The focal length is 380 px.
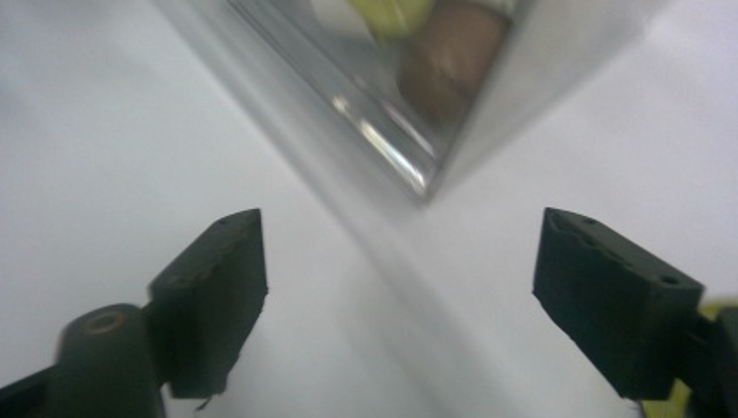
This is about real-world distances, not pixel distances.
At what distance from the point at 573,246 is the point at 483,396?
7.6 centimetres

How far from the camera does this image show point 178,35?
0.19 m

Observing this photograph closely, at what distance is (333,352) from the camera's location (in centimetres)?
13.2

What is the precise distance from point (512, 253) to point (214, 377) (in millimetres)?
124

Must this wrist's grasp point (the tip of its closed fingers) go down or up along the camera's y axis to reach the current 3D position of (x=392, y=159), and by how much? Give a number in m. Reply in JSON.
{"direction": "up", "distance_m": 0.028}

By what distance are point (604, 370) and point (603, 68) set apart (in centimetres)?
19.2

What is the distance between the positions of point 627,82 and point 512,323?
155 mm

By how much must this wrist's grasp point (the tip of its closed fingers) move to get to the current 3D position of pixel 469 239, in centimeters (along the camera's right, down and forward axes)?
(3.3, 0.6, 4.3)

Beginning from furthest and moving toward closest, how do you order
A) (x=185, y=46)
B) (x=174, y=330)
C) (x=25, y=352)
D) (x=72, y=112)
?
(x=185, y=46)
(x=72, y=112)
(x=25, y=352)
(x=174, y=330)

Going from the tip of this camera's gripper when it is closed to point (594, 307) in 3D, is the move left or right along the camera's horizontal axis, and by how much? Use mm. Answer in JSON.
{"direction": "right", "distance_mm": 37}

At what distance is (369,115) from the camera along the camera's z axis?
178mm

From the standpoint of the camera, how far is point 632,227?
0.543 ft

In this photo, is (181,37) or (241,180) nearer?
(241,180)

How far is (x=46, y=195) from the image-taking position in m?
0.15

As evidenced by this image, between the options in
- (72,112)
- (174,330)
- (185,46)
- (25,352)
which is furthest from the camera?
(185,46)

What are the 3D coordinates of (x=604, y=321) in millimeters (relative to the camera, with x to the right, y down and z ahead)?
(46, 22, 74)

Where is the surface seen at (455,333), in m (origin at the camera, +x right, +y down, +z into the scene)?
(0.032, 0.046, 0.139)

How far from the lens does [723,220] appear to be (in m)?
0.17

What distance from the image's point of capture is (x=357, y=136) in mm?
173

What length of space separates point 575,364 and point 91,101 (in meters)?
0.23

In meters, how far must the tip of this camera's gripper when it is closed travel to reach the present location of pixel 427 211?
0.05

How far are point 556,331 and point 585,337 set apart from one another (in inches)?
2.83

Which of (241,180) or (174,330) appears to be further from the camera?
(241,180)

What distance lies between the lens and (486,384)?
0.434 ft

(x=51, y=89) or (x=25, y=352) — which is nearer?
(x=25, y=352)

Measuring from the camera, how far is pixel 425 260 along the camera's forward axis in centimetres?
15.0

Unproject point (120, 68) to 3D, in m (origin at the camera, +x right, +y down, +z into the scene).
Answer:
(-0.117, -0.066, 0.178)
